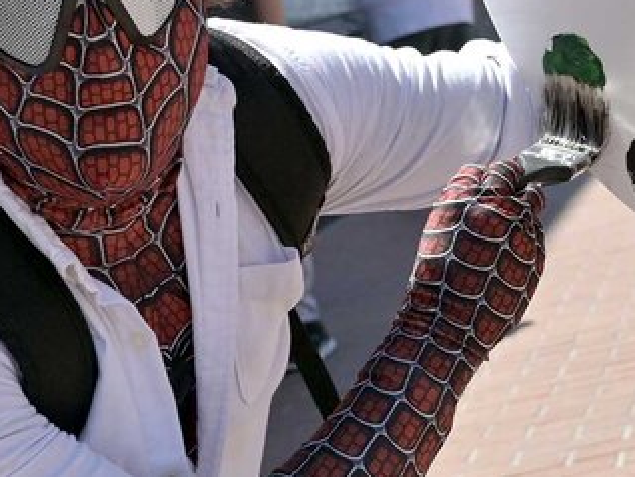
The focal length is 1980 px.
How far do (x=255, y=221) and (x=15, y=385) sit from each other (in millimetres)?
437

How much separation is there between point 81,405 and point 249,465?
36cm

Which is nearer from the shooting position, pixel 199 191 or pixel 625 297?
pixel 199 191

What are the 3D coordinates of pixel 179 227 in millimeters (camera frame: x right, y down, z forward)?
(-155, -12, 2254)

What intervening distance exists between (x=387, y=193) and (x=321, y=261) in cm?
781

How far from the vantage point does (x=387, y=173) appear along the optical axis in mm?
2562

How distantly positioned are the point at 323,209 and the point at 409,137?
14 cm

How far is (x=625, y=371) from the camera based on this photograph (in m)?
5.73

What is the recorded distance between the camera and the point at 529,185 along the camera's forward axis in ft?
7.58

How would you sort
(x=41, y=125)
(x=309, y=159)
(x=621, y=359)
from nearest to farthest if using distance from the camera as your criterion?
1. (x=41, y=125)
2. (x=309, y=159)
3. (x=621, y=359)

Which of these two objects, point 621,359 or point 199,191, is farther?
point 621,359

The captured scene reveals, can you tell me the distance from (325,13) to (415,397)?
1244 centimetres

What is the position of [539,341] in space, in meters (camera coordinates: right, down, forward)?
(0.74, 0.34, 6.55)

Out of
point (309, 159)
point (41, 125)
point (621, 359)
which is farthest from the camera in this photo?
point (621, 359)

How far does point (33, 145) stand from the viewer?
6.68ft

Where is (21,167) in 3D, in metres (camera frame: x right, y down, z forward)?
(-0.30, -0.07, 2.07)

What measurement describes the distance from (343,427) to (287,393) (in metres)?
4.77

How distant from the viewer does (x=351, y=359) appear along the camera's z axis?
23.2 feet

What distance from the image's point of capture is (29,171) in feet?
6.76

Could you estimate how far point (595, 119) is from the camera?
256 centimetres

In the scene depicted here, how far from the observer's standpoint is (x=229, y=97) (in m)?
2.30

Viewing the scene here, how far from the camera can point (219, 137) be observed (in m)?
2.27
